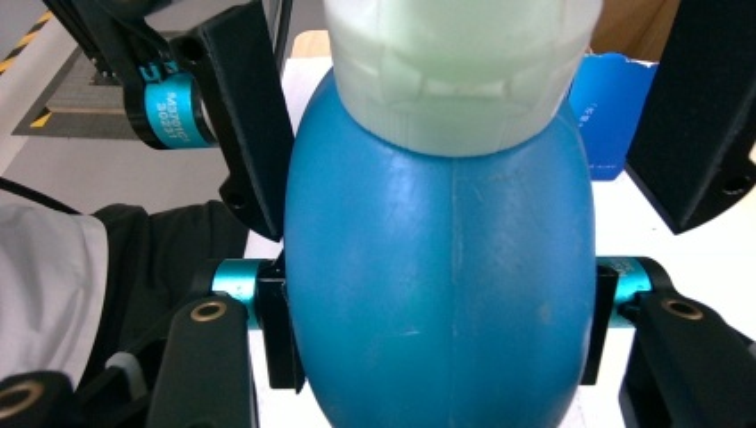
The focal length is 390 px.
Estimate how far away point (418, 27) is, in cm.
4.2
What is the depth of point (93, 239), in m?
0.382
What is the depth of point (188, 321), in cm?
6.2
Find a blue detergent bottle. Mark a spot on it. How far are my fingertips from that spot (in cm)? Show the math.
Where the fingertips would meet: at (407, 243), depth ≈ 11.2 cm
Blue detergent bottle: at (443, 257), depth ≈ 5.3 cm
Ahead = object depth - fingertip depth = 5.3 - 11.2 = -5.9 cm
Right of the fingertips ≈ 0.0 cm
Down from the fingertips ≈ -0.2 cm
Distance = sqrt(ahead^2 + right^2 + down^2) = sqrt((-5.9)^2 + 0.0^2 + (-0.2)^2) = 5.9 cm
